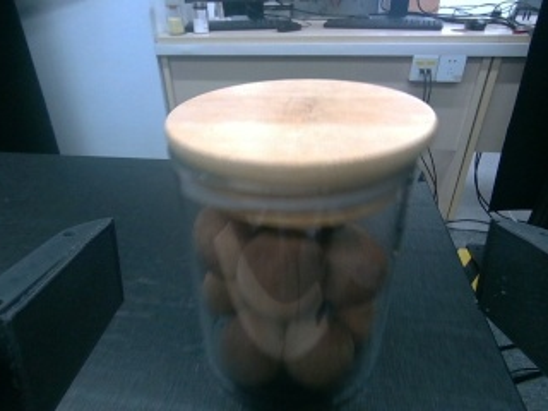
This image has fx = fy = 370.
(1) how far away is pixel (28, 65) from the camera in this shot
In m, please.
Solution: Depth: 1.293 m.
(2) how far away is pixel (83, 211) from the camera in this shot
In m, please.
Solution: Depth: 0.238 m.
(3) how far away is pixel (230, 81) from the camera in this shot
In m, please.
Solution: Depth: 1.476 m.
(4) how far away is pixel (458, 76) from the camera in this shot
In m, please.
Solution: Depth: 1.327 m.
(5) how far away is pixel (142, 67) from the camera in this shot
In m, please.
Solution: Depth: 1.475 m.
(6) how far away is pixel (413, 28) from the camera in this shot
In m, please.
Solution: Depth: 1.368 m.
